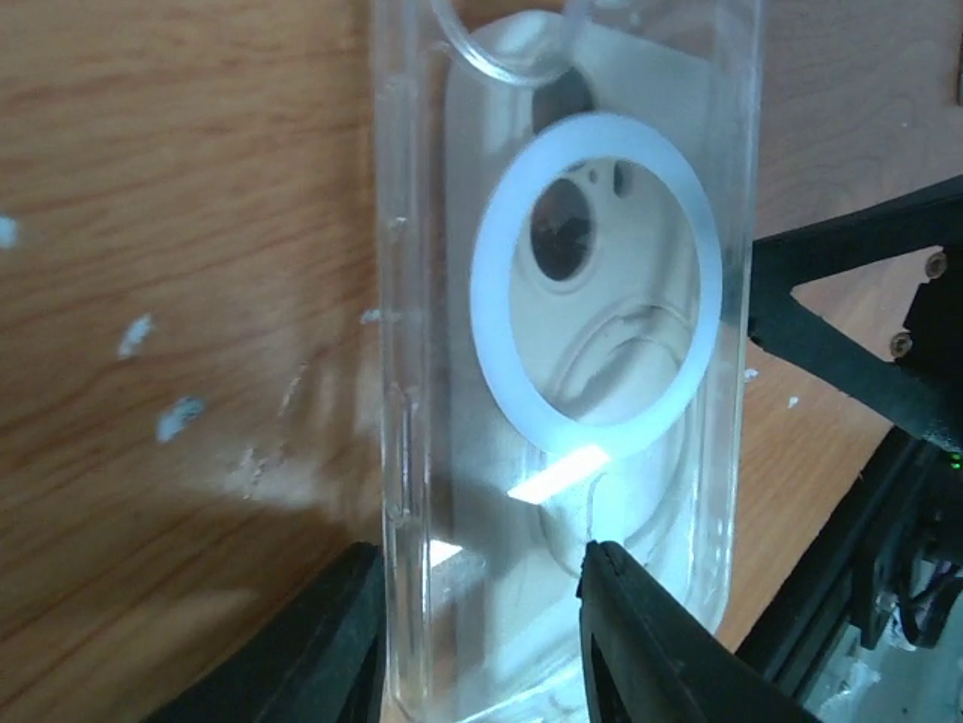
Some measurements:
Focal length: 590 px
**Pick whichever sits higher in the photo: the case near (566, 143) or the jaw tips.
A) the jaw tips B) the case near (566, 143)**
B) the case near (566, 143)

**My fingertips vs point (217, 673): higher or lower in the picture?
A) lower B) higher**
B) higher

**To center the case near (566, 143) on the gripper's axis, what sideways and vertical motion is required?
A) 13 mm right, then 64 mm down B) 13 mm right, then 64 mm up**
B) 13 mm right, then 64 mm up

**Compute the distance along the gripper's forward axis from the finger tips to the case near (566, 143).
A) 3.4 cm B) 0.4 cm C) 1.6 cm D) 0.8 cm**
A) 3.4 cm

